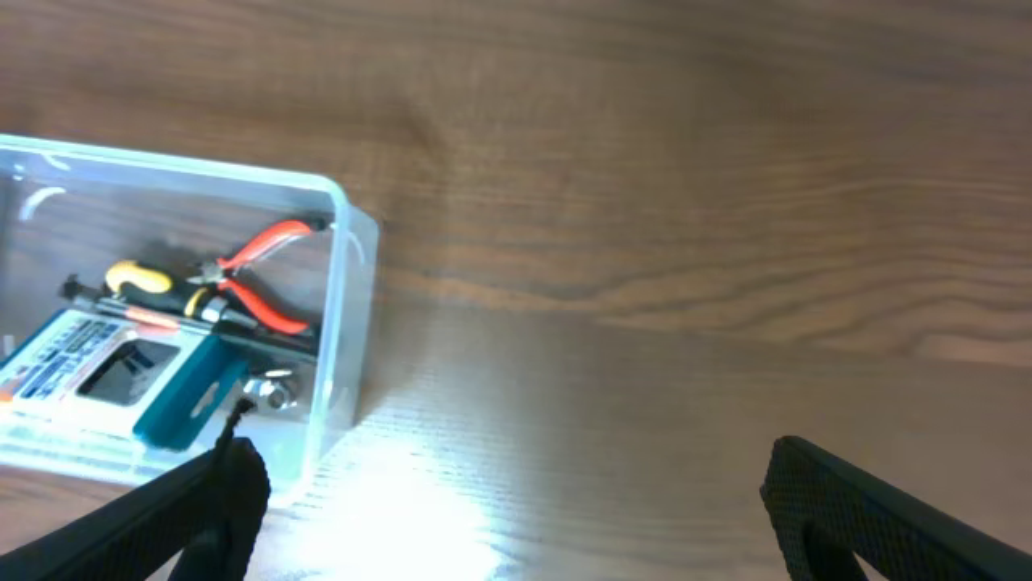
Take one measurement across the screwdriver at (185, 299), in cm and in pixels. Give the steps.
Real size ≈ 10.9 cm
Opposite edges: (107, 273), (259, 324)
Size in pixels = √((259 - 107)² + (324 - 273)²) = 160 px
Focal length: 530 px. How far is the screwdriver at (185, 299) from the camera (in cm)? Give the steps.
Distance from the camera = focal length × real size / size in pixels = 530 × 10.9 / 160 = 36.1 cm
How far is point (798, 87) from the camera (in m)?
0.369
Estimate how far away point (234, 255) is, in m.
0.394
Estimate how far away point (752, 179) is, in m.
0.370
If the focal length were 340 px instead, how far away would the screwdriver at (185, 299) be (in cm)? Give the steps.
Distance from the camera = focal length × real size / size in pixels = 340 × 10.9 / 160 = 23.2 cm
